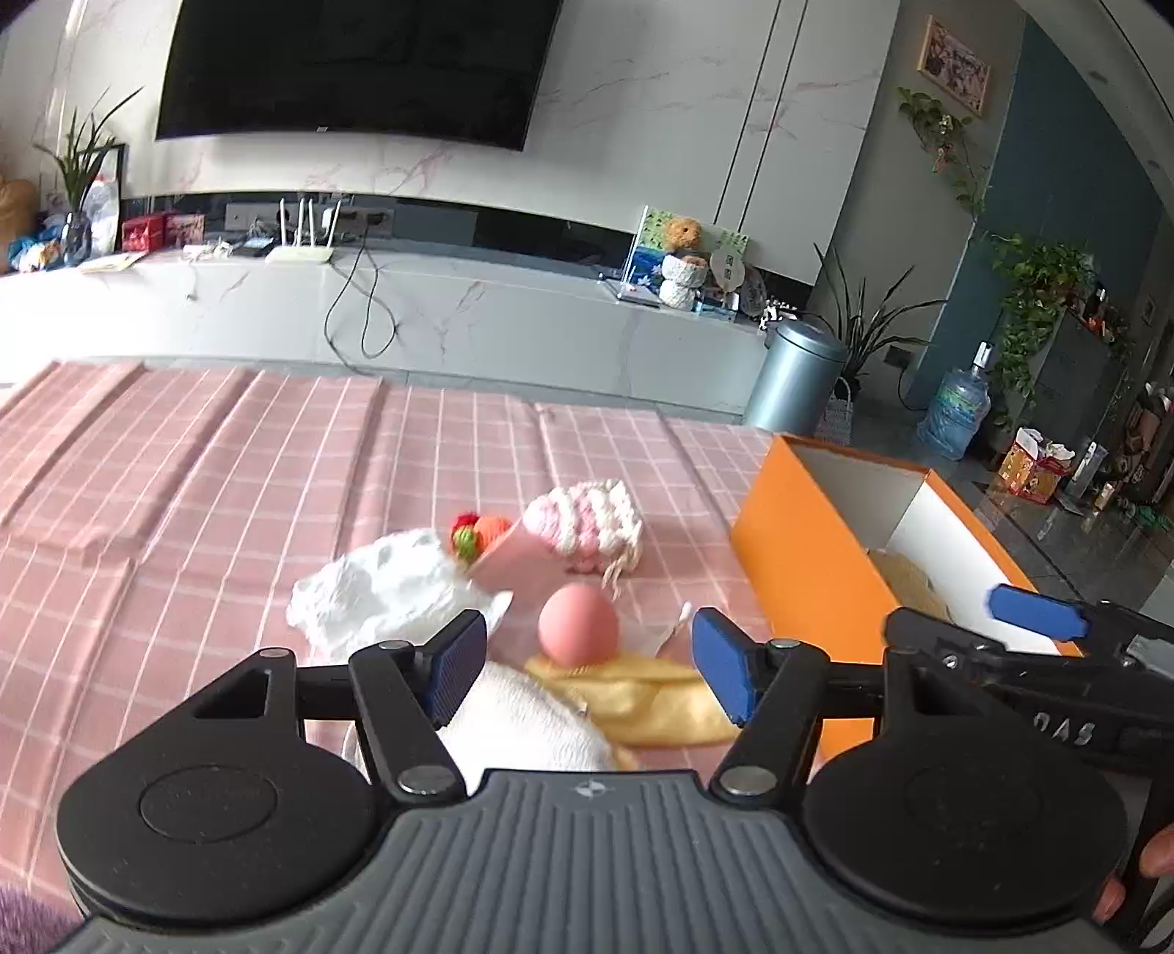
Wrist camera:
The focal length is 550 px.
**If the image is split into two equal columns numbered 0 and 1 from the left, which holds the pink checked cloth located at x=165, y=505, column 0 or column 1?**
column 0

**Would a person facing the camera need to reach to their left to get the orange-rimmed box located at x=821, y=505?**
yes

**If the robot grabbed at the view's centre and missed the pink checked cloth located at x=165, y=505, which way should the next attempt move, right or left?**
left

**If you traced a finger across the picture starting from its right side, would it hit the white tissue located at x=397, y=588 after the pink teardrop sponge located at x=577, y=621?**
yes

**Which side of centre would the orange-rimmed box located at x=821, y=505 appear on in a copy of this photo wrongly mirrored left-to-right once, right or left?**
left

